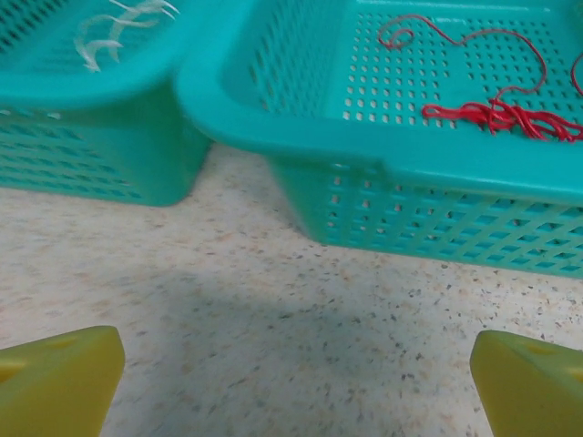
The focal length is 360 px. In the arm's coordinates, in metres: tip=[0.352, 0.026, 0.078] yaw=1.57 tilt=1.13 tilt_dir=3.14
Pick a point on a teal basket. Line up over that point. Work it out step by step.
Teal basket: at (298, 86)
Going straight down, the gripper lands at: (298, 399)
Error right in the image: about 0.001 m
Error up in the image: about 0.140 m
Image right, in the arm's axes = (cos(yaw), sin(yaw)) = (cos(1.57), sin(1.57)) = (0.001, 1.000)
Image up, in the arm's axes = (-sin(yaw), cos(yaw)) = (-1.000, 0.001)
Move = error right * image right + error up * image up = 0.001 * (0.001, 1.000) + 0.140 * (-1.000, 0.001) = (-0.140, 0.001) m
New position = tip + move = (0.352, 0.026) + (-0.140, 0.001) = (0.212, 0.027) m
Length of the move = sqrt((-0.140)^2 + 0.001^2) = 0.140 m
Lined up already (within 0.02 m)? 0.140 >= 0.02, so no
